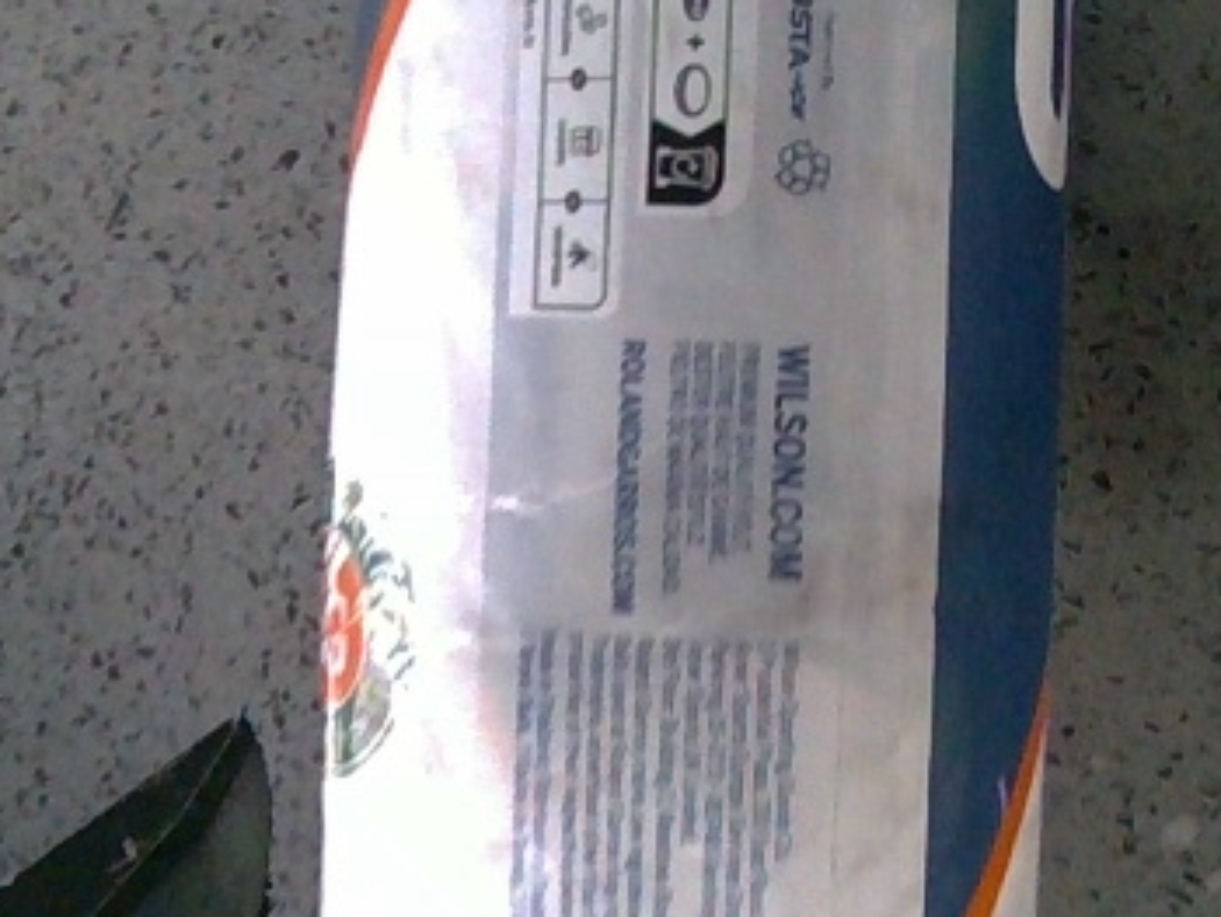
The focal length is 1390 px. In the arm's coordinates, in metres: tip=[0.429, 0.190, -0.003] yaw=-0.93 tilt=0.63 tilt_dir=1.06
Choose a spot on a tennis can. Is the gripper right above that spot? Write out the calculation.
Tennis can: pixel (706, 479)
Where the gripper would land: (825, 758)
Gap right in the picture ~ -0.009 m
Gap up in the picture ~ 0.021 m
Picture right, in the arm's axes = (cos(yaw), sin(yaw)) = (cos(-0.93), sin(-0.93)) = (0.598, -0.802)
Picture up, in the arm's axes = (-sin(yaw), cos(yaw)) = (0.802, 0.598)
Move = gap right * picture right + gap up * picture up = -0.009 * (0.598, -0.802) + 0.021 * (0.802, 0.598) = (0.011, 0.020) m
Goal = tip + move = (0.429, 0.190) + (0.011, 0.020) = (0.440, 0.210) m
Distance to move = sqrt(0.011**2 + 0.020**2) = 0.023 m
Lined up (within 0.02 m)? 0.023 >= 0.02, so no
